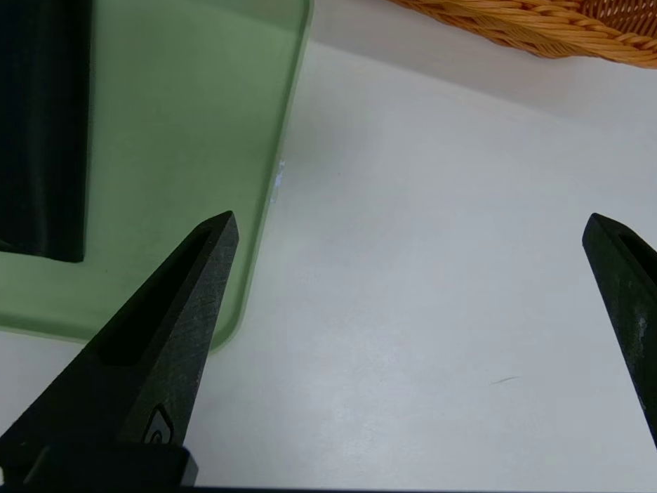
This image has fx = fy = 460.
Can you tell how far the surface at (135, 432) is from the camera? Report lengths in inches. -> 2.7in.
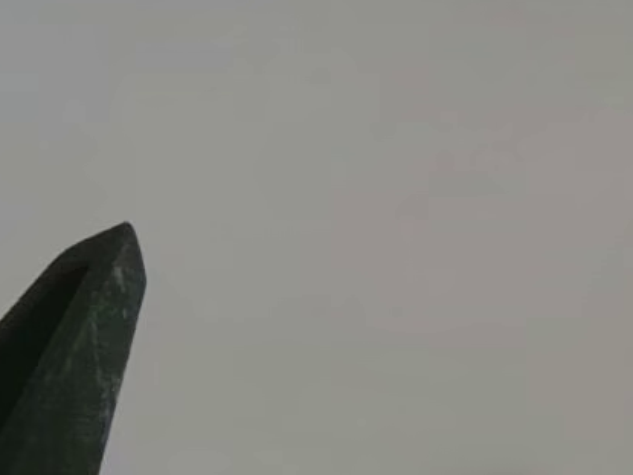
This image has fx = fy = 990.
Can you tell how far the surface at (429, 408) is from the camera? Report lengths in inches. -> 8.6in.
